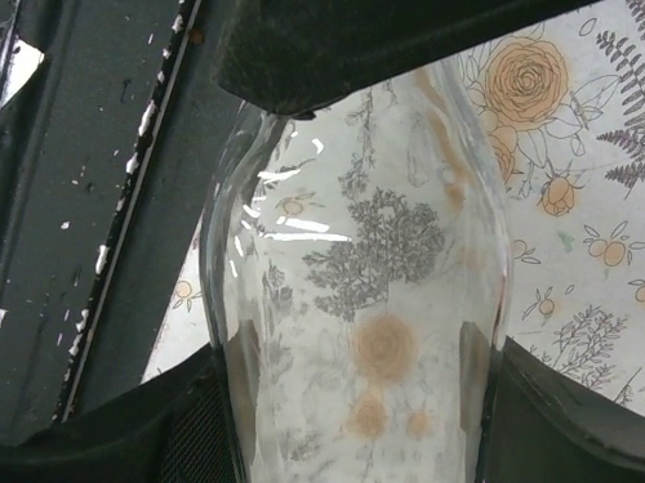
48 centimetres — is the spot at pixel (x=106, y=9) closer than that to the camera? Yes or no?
Yes
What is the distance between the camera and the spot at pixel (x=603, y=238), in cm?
27.1 centimetres
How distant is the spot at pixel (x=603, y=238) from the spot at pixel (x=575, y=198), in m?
0.027 metres
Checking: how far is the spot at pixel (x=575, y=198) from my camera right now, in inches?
10.4 inches
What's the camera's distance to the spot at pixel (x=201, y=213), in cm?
27.2 centimetres
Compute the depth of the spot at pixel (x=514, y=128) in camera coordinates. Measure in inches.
10.1 inches
